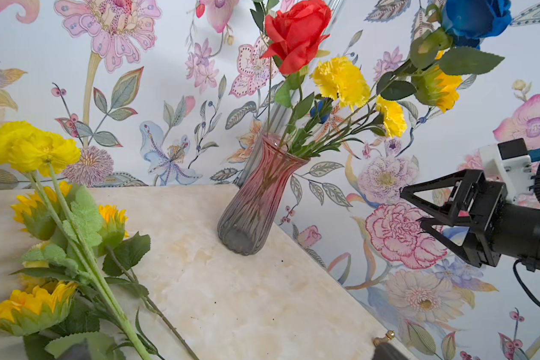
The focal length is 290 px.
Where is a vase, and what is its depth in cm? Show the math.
Position in the image: (246, 221)
Opposite edges: (232, 250), (284, 150)
Span in the image = √((284 − 232)² + (250 − 150)²) = 113 px
Physical span ≈ 20.5 cm
Depth = focal length × physical span / span in the image = 290 × 20.5 / 113 = 52.6 cm
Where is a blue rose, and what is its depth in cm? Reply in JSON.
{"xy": [476, 16], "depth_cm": 26.5}
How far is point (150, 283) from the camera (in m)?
0.42
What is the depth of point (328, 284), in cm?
62.6
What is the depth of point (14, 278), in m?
0.34
